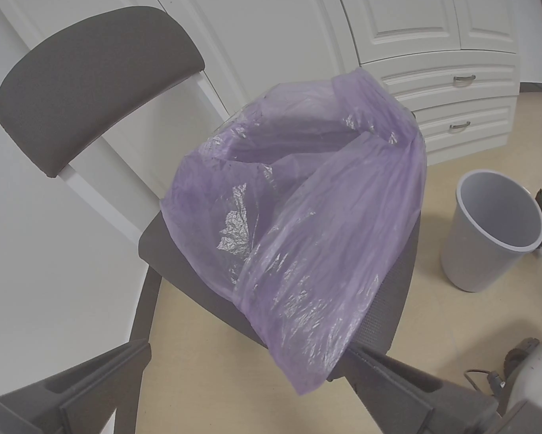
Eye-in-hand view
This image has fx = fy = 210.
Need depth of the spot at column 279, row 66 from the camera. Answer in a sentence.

Relative to the camera, the spot at column 279, row 66 sits at a depth of 19.3 in.

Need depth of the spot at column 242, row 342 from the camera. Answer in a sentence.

Relative to the camera, the spot at column 242, row 342 sits at a depth of 21.3 in.

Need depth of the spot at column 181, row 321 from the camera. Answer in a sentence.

Relative to the camera, the spot at column 181, row 321 sits at a depth of 25.9 in.

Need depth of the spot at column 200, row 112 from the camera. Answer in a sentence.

Relative to the camera, the spot at column 200, row 112 sits at a depth of 21.6 in.

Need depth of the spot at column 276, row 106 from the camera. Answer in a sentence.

Relative to the camera, the spot at column 276, row 106 sits at a depth of 11.4 in.

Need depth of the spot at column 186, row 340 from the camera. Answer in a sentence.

Relative to the camera, the spot at column 186, row 340 sits at a depth of 23.5 in.

